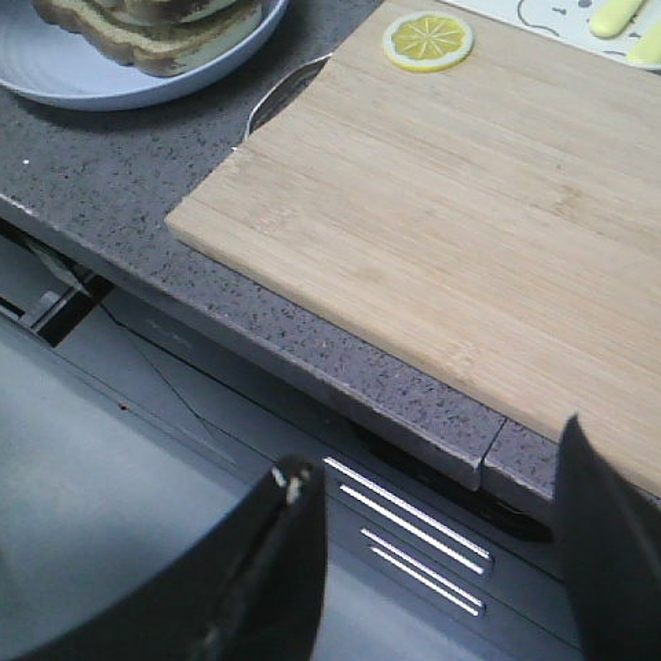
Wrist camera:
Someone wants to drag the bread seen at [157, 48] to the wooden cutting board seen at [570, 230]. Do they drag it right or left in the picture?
Right.

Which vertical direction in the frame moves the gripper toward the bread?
Up.

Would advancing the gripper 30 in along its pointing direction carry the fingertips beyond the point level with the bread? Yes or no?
Yes.

